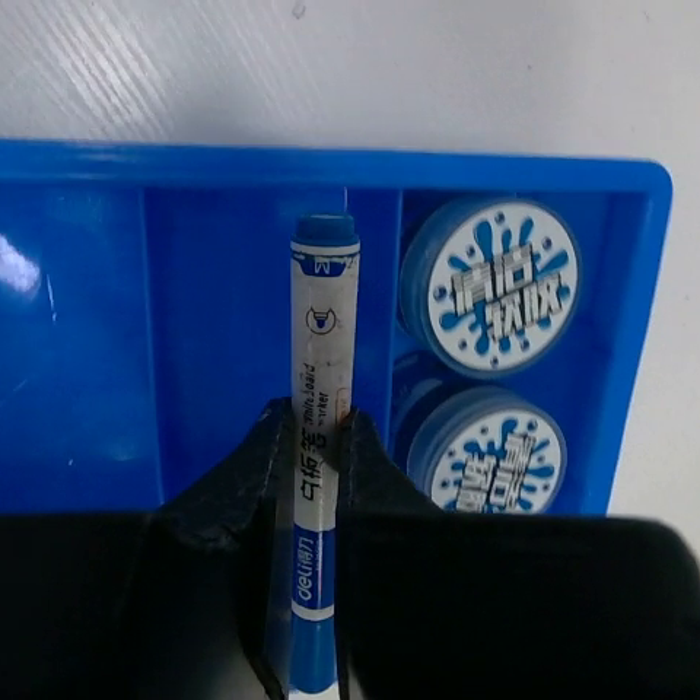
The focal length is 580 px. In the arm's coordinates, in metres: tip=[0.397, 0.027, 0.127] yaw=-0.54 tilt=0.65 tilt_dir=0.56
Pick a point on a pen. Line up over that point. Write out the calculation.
Pen: at (321, 321)
Where the gripper would land: (252, 320)
Error right in the picture ~ -0.005 m, after correcting for the viewing angle (in raw pixels, the point is right of the landing spot)
Error up in the picture ~ 0.031 m
Picture right, in the arm's axes = (cos(yaw), sin(yaw)) = (cos(-0.54), sin(-0.54)) = (0.858, -0.514)
Picture up, in the arm's axes = (-sin(yaw), cos(yaw)) = (0.514, 0.858)
Move = error right * picture right + error up * picture up = -0.005 * (0.858, -0.514) + 0.031 * (0.514, 0.858) = (0.012, 0.029) m
Target = tip + move = (0.397, 0.027) + (0.012, 0.029) = (0.409, 0.056) m
Distance to move = sqrt(0.012**2 + 0.029**2) = 0.031 m
Already lined up (within 0.02 m)? 0.031 >= 0.02, so no
